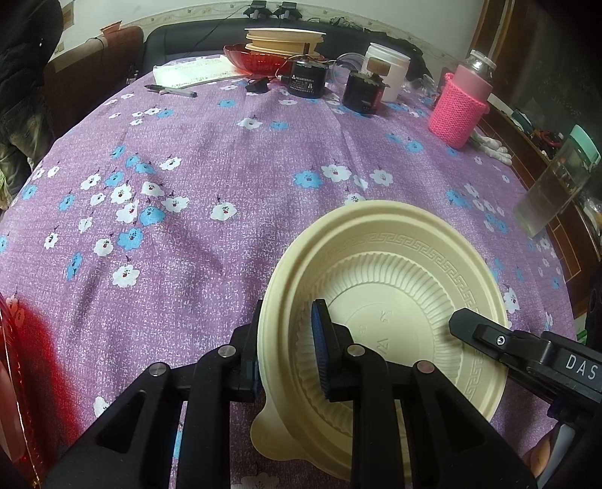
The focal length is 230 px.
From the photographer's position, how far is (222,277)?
133 millimetres

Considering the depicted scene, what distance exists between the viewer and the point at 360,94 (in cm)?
27.1

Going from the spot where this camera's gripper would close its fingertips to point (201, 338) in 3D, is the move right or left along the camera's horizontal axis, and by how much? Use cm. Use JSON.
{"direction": "left", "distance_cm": 4.7}

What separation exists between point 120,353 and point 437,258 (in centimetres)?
20.1

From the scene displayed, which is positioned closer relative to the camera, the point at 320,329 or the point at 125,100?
the point at 320,329

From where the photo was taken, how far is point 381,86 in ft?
0.844

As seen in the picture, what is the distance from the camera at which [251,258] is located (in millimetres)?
142

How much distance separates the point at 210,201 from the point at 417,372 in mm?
165

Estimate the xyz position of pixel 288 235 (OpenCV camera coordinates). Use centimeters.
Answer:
(0.0, -0.8, 15.6)

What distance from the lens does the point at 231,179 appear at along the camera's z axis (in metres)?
0.179

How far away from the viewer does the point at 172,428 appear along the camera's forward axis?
0.167 feet

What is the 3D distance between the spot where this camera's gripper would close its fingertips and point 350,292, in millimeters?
39

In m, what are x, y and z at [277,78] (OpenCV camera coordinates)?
(-0.021, -0.284, 0.318)

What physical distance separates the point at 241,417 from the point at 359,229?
0.117 meters

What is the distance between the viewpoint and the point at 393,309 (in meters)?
0.135

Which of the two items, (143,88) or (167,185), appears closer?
(167,185)

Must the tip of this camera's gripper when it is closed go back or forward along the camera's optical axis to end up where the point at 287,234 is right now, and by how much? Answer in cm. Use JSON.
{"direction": "forward", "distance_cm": 2.6}

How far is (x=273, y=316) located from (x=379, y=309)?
8.0cm

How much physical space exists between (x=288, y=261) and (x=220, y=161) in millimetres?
138

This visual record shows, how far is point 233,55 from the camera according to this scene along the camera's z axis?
290 millimetres

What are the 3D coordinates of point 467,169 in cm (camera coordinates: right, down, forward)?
(27.1, -11.7, 26.2)

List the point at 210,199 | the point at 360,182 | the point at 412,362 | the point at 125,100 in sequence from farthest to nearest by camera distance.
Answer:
the point at 125,100 → the point at 360,182 → the point at 210,199 → the point at 412,362

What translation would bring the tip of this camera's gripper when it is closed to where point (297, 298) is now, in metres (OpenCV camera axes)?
(0.004, -0.013, -0.032)

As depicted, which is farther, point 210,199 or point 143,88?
point 143,88

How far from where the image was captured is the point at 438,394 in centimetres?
5.1

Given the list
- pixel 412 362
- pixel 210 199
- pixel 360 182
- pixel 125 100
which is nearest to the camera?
pixel 412 362

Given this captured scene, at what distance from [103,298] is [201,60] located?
562 millimetres
